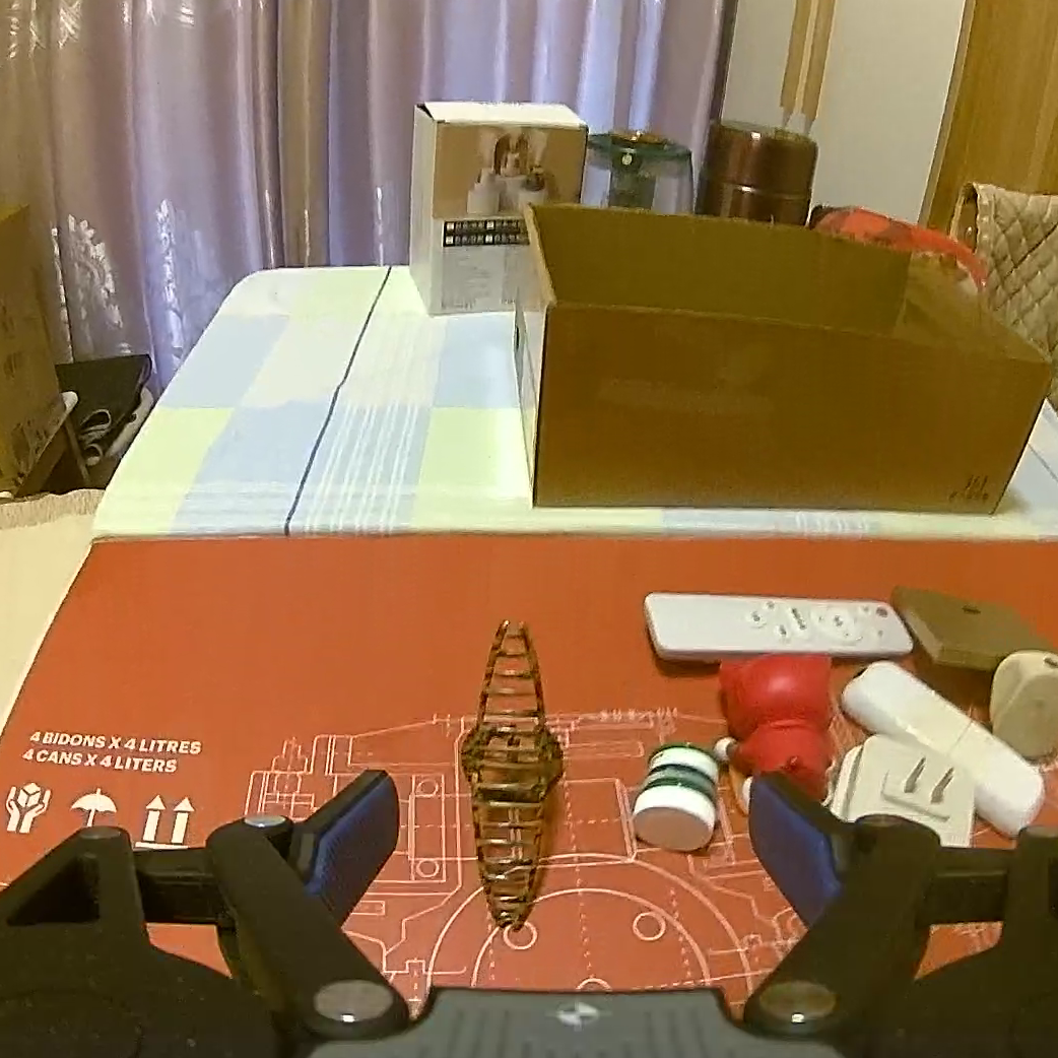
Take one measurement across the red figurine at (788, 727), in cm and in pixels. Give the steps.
Physical size ≈ 4.4 cm
Edges: (727, 729), (830, 726)
Size in the image = sqrt((830 - 727)^2 + (729 - 726)^2) = 103 px
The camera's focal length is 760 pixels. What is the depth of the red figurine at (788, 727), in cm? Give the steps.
Depth = focal length * physical size / size in the image = 760 * 4.4 / 103 = 32.5 cm
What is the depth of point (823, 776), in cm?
29.1
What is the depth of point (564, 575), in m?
0.401
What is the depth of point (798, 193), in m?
0.616
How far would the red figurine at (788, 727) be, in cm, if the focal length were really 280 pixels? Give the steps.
Depth = focal length * physical size / size in the image = 280 * 4.4 / 103 = 12.0 cm
